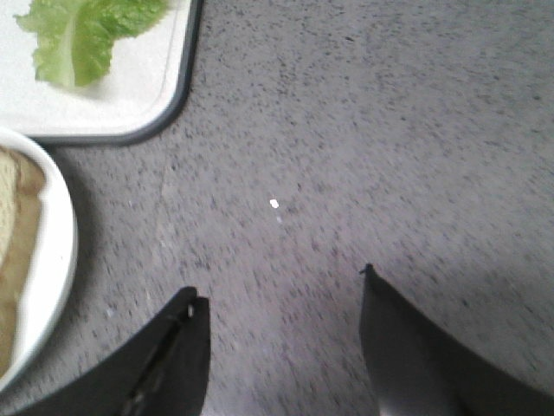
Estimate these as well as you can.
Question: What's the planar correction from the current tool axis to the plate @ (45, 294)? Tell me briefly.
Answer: The gripper should go 13.6cm left and 6.8cm down.

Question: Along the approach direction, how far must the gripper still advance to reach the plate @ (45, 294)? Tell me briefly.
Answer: That'd be 11.4cm.

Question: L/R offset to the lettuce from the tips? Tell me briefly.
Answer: 14.2cm left, more or less.

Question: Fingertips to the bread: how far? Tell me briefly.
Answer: The bread is 21.9cm away.

